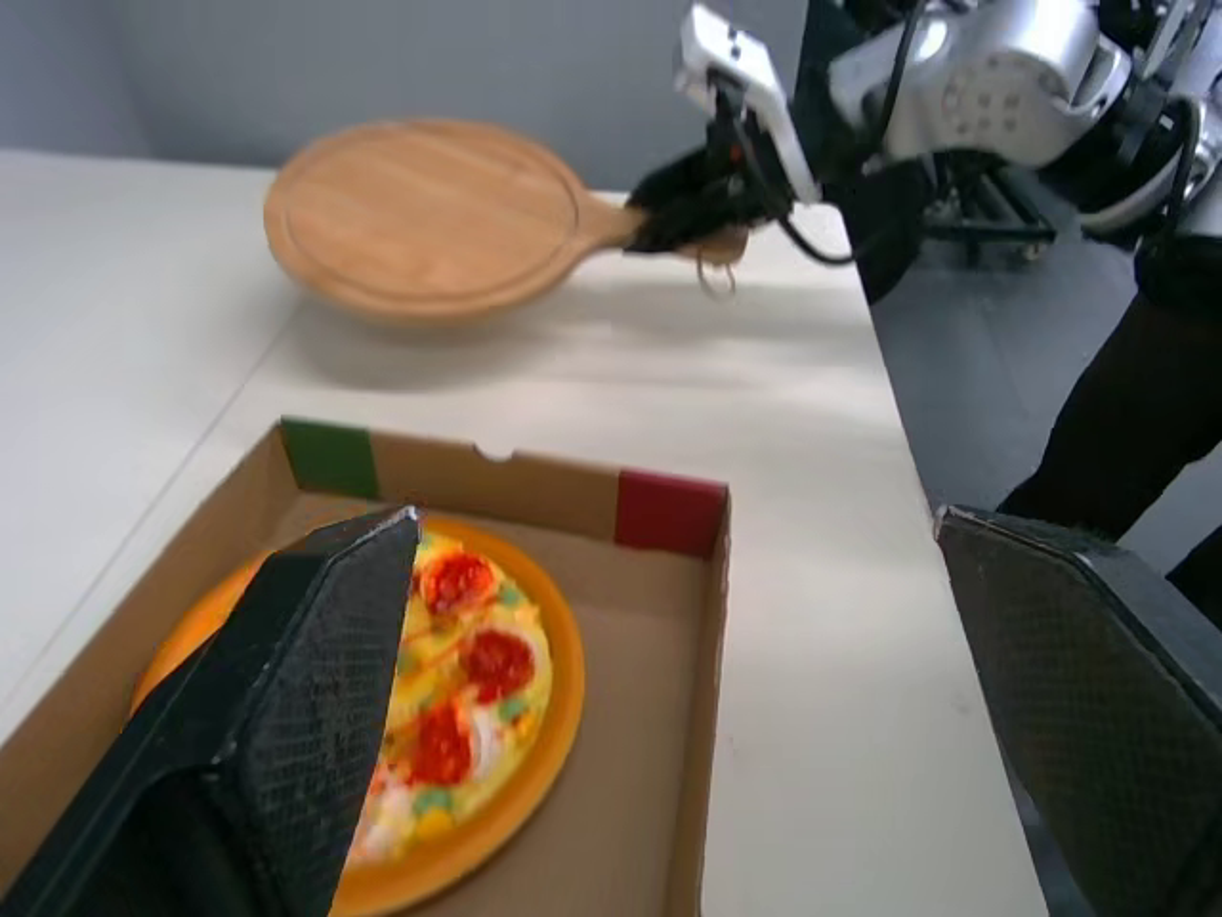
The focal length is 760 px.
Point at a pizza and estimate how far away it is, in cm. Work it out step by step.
Position in the image: (472, 669)
Endpoints: (435, 837), (496, 566)
Size in pixels = sqrt((496 - 435)^2 + (837 - 566)^2) = 278 px
Real size ≈ 10.8 cm
Depth = focal length * real size / size in pixels = 760 * 10.8 / 278 = 29.5 cm
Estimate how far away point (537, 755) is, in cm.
26.6
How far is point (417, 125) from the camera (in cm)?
50.4
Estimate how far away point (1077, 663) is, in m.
0.07
